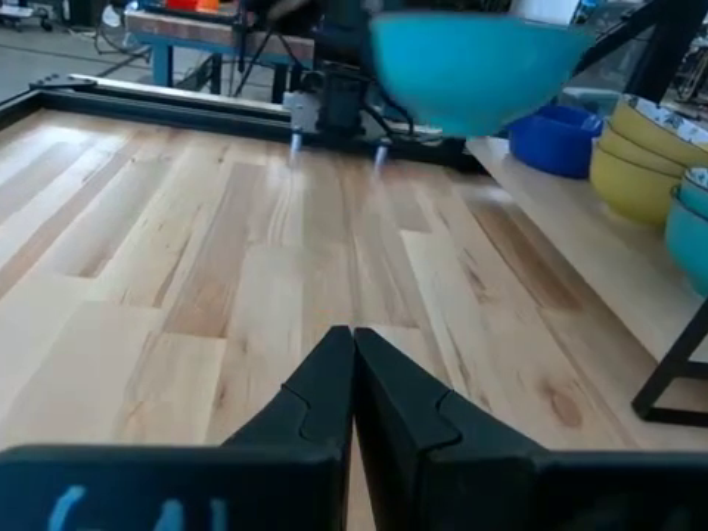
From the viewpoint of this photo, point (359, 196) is 489 mm away.
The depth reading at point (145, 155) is 479 mm.
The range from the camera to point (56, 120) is 517 mm.
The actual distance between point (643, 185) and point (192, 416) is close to 376 mm.
